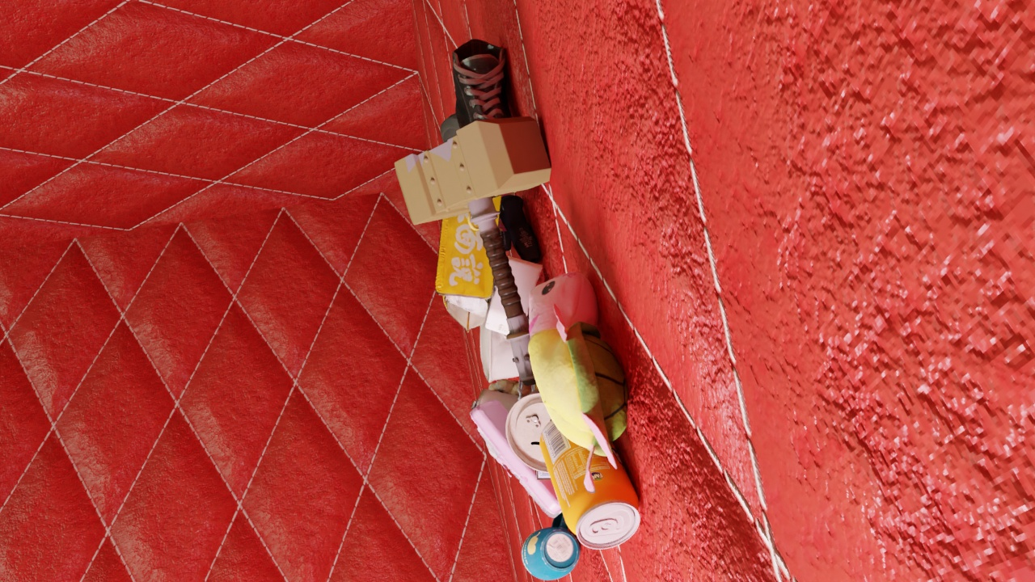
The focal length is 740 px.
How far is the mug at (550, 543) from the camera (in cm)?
119.9
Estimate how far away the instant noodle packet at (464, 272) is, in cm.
113.0
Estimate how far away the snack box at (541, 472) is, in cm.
106.7
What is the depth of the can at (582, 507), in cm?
80.4
